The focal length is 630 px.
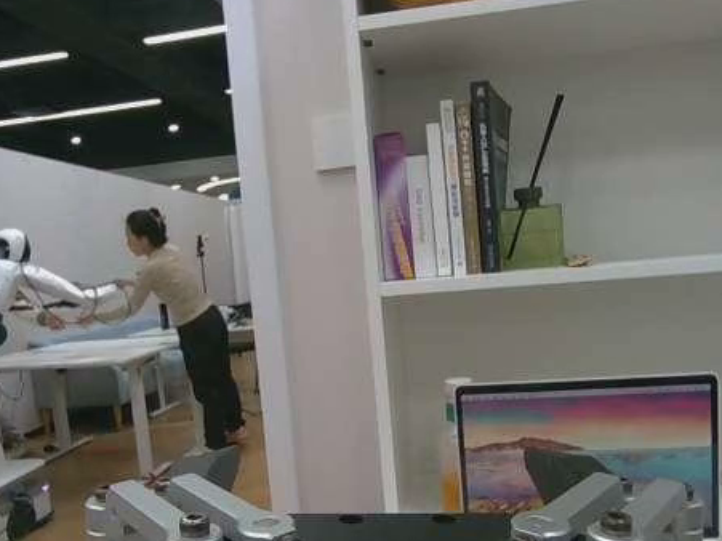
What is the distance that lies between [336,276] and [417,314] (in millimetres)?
155

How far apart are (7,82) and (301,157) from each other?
653.6 cm

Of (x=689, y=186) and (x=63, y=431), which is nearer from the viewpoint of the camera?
(x=689, y=186)

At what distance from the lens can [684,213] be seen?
3.311 ft

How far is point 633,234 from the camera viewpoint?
1.022 m

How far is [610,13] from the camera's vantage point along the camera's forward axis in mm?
847

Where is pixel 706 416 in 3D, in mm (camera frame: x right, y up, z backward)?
(401, -170, -723)

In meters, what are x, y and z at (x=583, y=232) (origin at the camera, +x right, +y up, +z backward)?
(0.360, 0.060, -1.034)

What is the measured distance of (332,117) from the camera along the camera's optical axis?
43.09 inches

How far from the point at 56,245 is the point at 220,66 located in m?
2.755

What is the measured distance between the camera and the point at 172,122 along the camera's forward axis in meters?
6.428

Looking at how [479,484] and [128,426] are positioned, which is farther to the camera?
[128,426]

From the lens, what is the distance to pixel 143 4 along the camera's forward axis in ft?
20.143

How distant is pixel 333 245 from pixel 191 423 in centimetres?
379.7

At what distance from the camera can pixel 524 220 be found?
92.5 centimetres

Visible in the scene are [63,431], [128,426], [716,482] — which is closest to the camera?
[716,482]

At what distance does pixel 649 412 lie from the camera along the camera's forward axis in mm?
733
